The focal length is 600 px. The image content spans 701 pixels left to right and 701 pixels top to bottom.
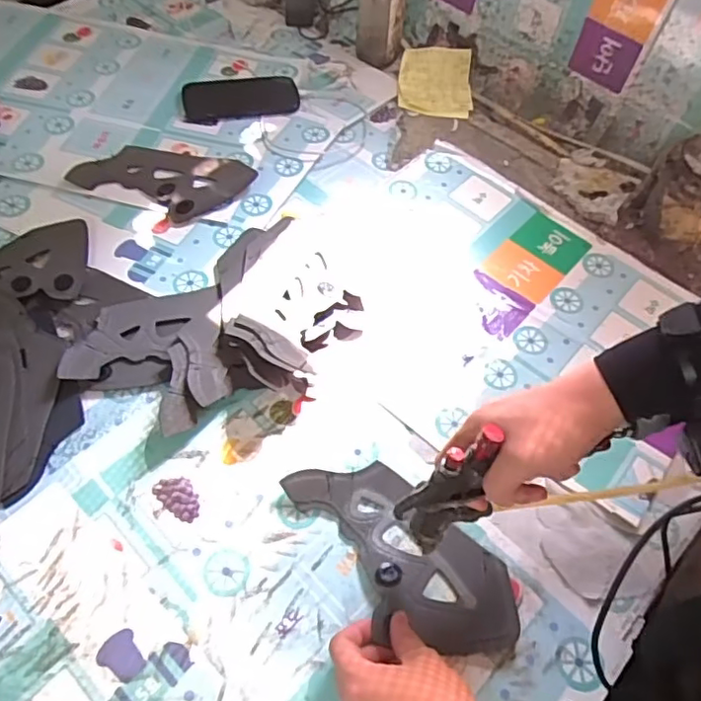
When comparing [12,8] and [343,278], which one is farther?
[12,8]

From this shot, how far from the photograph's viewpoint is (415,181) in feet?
2.715

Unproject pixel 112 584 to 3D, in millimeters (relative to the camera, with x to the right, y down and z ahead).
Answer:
(-199, 195, 498)

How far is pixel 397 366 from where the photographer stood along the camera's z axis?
25.78 inches

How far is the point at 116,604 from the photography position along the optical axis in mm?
491

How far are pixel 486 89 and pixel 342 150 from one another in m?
0.290

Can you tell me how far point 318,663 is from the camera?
19.28 inches

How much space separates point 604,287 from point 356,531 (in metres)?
0.446

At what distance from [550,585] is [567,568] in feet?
0.078

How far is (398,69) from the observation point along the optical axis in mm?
988

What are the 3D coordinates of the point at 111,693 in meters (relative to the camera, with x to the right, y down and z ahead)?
(-0.183, 0.263, 0.458)

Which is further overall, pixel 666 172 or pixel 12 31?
pixel 12 31

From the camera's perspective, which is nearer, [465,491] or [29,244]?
[465,491]

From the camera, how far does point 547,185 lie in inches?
33.59

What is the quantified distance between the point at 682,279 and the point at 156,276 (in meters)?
0.660

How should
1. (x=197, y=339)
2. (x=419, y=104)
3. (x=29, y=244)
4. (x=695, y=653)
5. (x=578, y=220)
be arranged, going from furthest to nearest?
1. (x=419, y=104)
2. (x=578, y=220)
3. (x=29, y=244)
4. (x=197, y=339)
5. (x=695, y=653)

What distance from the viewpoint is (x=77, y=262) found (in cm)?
70.6

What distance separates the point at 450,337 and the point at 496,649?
325 millimetres

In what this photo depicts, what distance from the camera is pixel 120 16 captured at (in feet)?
3.403

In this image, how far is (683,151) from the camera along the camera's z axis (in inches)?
28.41

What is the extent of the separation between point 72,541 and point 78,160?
0.530m

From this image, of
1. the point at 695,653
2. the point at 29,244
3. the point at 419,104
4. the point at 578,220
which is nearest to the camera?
the point at 695,653

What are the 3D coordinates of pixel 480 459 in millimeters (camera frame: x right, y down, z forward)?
(91, 77, 419)
